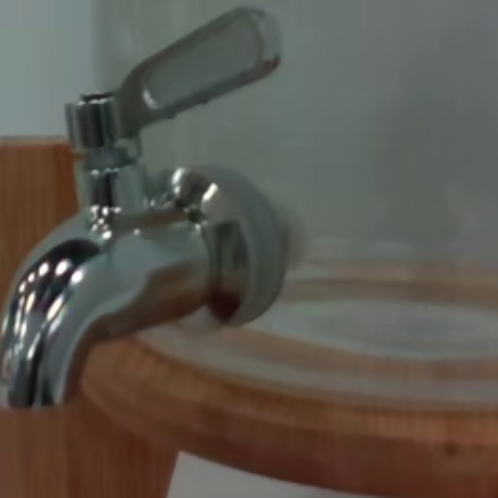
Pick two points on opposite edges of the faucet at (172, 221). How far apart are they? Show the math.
True size ≈ 4.2 cm
Edges: (78, 192), (285, 256)
Apparent size = √((285 - 78)² + (256 - 192)²) = 217 px
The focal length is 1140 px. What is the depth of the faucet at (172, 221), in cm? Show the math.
Distance from the camera = focal length · true size / apparent size = 1140 · 4.2 / 217 = 22.1 cm
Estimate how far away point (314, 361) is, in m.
0.226
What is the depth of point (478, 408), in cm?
21.6
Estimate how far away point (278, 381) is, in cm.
22.9
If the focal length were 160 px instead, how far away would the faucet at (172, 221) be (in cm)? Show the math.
Distance from the camera = focal length · true size / apparent size = 160 · 4.2 / 217 = 3.1 cm
